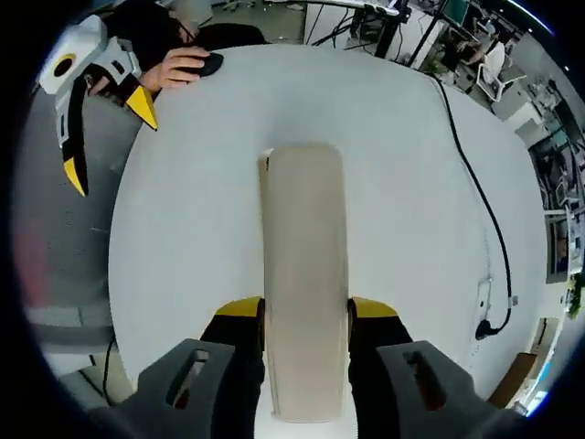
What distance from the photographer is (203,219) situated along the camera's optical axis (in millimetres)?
197

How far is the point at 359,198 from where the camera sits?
0.211 m

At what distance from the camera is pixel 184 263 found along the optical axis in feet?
0.605

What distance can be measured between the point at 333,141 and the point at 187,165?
18.8 cm

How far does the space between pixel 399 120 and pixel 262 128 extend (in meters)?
0.206

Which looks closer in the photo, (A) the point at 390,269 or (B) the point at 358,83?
(A) the point at 390,269

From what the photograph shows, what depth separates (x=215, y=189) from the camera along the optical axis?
0.205 meters

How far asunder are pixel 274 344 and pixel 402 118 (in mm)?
329

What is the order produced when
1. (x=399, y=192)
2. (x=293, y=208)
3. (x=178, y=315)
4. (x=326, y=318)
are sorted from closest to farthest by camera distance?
1. (x=326, y=318)
2. (x=293, y=208)
3. (x=178, y=315)
4. (x=399, y=192)

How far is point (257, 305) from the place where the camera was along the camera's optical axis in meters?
0.095

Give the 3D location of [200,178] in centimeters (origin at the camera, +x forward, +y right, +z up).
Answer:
(20.8, -12.1, 4.4)

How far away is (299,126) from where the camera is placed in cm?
23.0

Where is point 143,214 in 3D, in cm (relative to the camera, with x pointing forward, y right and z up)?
(19.3, -21.0, 0.1)

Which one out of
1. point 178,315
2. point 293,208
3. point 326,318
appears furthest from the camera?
point 178,315

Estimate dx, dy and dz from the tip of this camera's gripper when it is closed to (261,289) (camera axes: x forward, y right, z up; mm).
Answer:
(57, -51, -20)

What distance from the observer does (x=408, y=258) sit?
198mm

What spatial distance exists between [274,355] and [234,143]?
0.227 metres

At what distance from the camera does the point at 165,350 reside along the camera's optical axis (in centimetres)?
15.4

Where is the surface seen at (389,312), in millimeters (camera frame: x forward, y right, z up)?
(83, 46, -50)

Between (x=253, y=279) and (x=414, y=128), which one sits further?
(x=414, y=128)

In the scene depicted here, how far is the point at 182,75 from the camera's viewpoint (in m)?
0.227

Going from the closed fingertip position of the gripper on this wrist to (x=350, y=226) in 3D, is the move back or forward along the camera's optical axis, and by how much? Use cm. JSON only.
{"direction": "forward", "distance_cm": 7.6}

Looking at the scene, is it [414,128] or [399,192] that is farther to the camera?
[414,128]

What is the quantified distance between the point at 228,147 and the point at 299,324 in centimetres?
20.8

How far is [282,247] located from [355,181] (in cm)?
13.3

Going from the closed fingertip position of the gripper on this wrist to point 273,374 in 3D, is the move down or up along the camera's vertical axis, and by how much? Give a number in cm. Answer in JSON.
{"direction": "down", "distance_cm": 5.6}

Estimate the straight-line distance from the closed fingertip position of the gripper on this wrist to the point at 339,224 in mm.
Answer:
51
